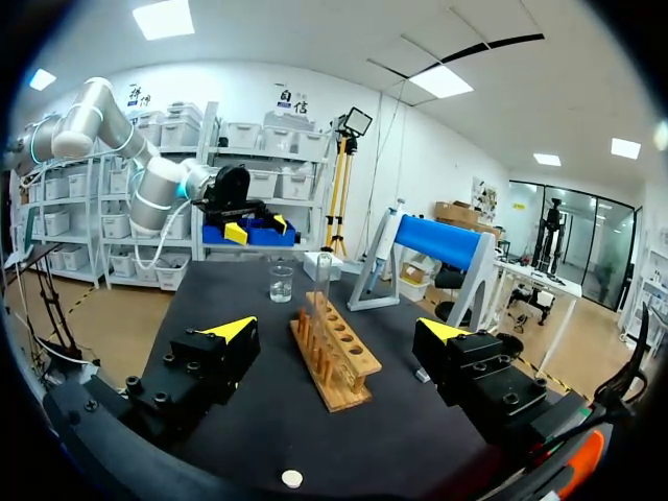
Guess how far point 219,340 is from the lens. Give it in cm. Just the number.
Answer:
6.4
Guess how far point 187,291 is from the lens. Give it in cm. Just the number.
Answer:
50.2
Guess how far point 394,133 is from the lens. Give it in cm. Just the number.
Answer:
278.7
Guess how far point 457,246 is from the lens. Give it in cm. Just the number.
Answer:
34.6
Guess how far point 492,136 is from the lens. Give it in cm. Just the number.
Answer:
295.3
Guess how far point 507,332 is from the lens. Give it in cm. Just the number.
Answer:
167.7
